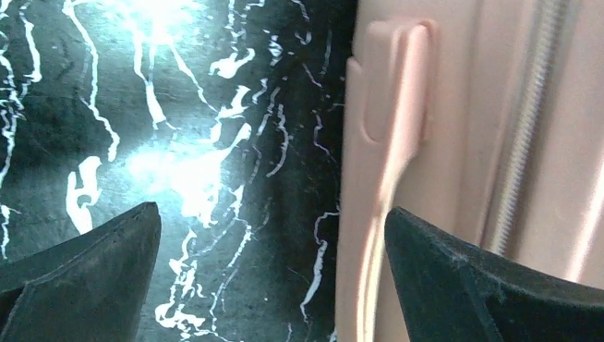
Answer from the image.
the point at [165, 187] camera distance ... 0.192m.
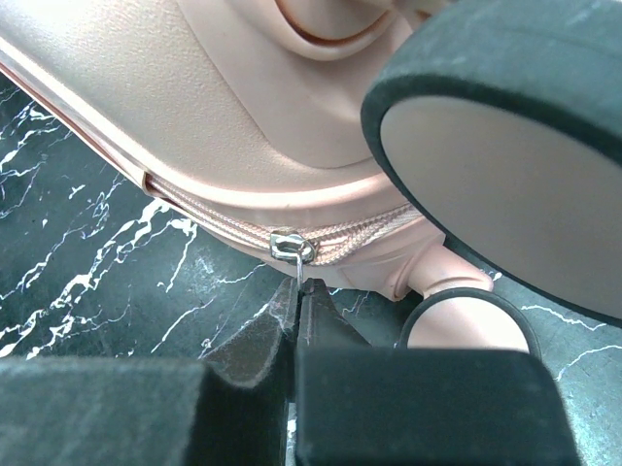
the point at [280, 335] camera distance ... 0.090m.
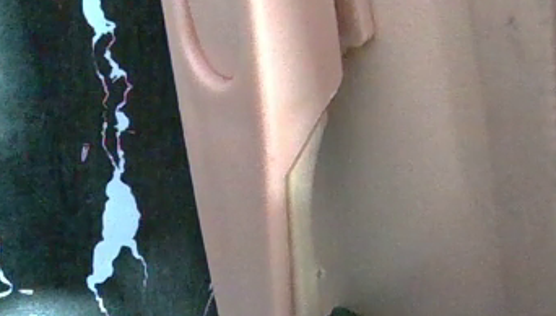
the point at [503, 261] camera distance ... 0.105m.
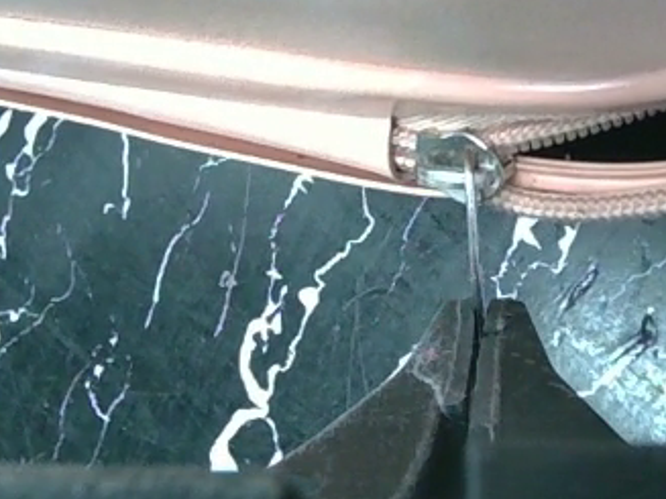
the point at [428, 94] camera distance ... 0.122m.
